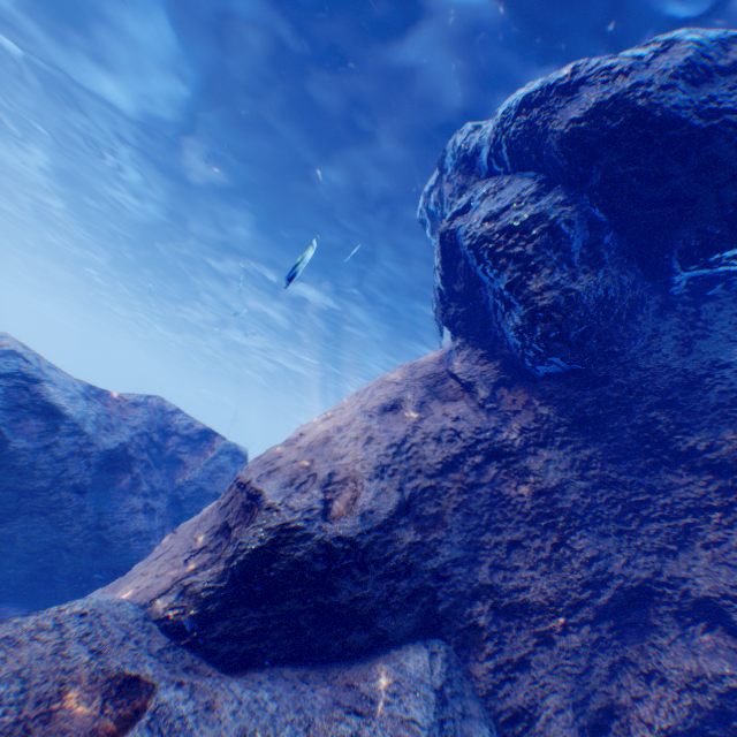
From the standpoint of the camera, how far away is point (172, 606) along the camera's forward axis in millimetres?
3617

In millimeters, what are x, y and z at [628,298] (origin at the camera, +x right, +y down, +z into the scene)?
(2940, -789, 4172)

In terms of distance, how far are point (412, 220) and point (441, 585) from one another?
29.6 feet

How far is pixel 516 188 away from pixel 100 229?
23170 mm

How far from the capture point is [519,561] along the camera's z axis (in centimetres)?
421

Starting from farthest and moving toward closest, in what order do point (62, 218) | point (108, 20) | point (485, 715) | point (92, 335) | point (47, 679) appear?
point (92, 335)
point (62, 218)
point (108, 20)
point (485, 715)
point (47, 679)

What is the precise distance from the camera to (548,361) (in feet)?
14.6

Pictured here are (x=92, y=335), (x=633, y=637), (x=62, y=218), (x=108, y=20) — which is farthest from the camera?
(x=92, y=335)

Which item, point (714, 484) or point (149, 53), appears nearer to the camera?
point (714, 484)

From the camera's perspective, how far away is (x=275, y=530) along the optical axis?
356 cm

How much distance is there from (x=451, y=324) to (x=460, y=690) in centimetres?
431

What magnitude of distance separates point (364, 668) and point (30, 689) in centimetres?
263

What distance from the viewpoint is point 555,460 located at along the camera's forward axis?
176 inches

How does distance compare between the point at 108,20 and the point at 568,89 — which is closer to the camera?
the point at 568,89

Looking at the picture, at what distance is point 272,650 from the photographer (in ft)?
11.7

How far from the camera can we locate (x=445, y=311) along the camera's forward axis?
5613 millimetres

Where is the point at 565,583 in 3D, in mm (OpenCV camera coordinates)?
(2160, 2349, 4031)

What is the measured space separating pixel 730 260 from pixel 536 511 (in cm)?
329

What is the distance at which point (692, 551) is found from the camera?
386cm

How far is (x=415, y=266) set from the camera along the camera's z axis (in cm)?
1193

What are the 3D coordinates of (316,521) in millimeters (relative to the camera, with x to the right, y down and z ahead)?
(-514, 1497, 3615)

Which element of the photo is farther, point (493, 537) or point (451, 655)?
point (493, 537)

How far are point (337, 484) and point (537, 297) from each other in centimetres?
299
